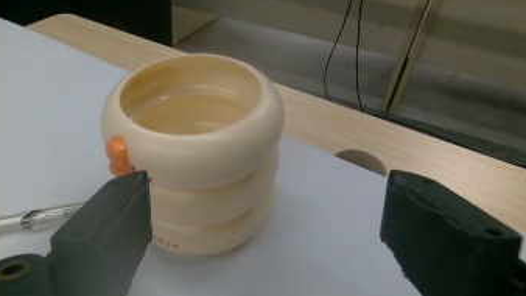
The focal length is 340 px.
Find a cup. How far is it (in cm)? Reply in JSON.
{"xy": [193, 159], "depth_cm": 16.5}
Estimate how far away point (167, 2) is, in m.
1.234
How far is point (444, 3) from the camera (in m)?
1.107
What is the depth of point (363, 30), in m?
1.288
